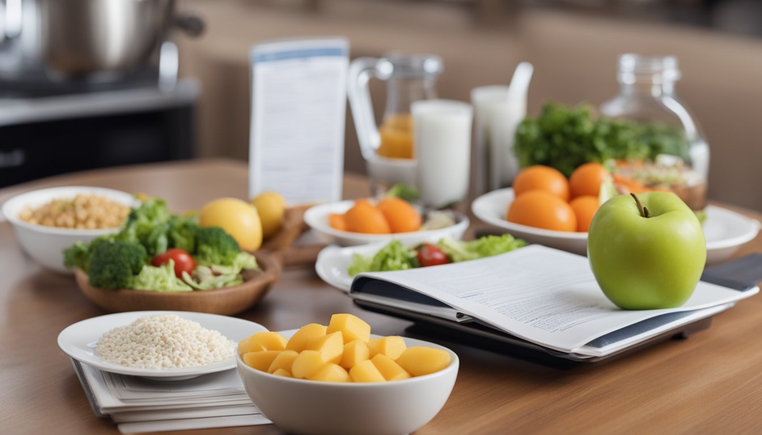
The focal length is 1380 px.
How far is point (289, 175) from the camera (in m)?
1.516
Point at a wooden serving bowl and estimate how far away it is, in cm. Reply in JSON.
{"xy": [190, 298], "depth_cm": 115.0}
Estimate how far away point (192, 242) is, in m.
1.245
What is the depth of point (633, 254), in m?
1.067
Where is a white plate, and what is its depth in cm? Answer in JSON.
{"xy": [97, 326], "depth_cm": 107.6}
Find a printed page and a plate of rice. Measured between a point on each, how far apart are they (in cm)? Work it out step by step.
Printed page: at (540, 296), depth ≈ 110.0 cm
Plate of rice: at (157, 342), depth ≈ 101.3 cm
Gap across the image ≈ 29.2 cm
Depth gap = 110.0 − 101.3 = 8.7 cm
Distance = √(gap across the image² + depth gap²) = √(29.2² + 8.7²) = 30.5 cm
